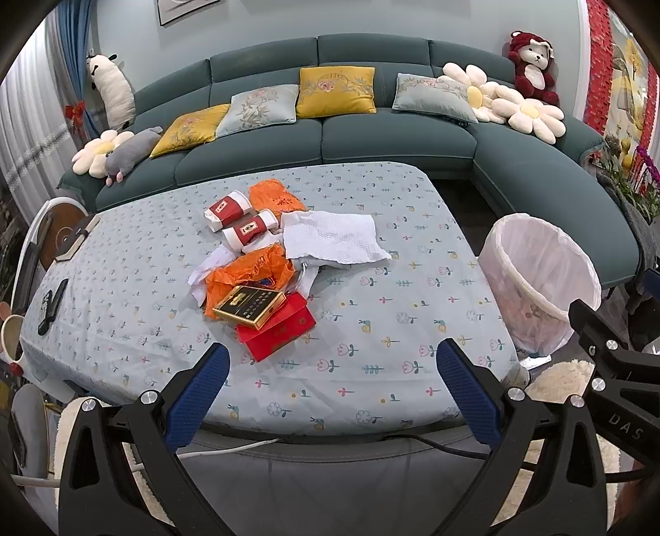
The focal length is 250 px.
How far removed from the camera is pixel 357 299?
0.340 meters

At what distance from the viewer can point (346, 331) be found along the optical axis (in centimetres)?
30.7

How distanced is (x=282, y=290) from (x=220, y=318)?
4.17 inches

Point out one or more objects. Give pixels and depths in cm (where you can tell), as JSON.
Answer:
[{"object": "black remote", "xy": [52, 307]}, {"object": "teal sofa", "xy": [330, 136], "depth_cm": 97.1}, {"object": "white-lined trash bin", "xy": [540, 280], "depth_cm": 43.2}, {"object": "gold-and-black box", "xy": [250, 306], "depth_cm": 29.3}, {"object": "cable", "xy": [433, 445]}, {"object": "red packet", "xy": [281, 330], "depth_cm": 29.0}]

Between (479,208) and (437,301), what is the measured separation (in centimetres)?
114.3

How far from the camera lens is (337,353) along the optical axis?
288 millimetres

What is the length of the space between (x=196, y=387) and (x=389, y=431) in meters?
0.234

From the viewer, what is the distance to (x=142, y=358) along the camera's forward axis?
28.6cm

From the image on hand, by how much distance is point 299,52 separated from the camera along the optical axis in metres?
1.139

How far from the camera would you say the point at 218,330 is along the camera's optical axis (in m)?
0.320

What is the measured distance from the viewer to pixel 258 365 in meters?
0.283

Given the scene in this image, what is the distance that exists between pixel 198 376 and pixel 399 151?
107.5 centimetres

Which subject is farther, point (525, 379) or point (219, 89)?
point (219, 89)

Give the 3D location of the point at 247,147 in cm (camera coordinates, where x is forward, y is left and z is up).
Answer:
(97.1, 36.3, 51.8)

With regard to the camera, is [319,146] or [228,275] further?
[319,146]

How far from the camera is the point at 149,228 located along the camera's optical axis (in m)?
0.523

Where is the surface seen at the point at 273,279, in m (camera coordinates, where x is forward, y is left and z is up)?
(0.344, 0.079, -0.017)

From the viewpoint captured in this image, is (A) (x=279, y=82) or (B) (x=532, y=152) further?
(A) (x=279, y=82)
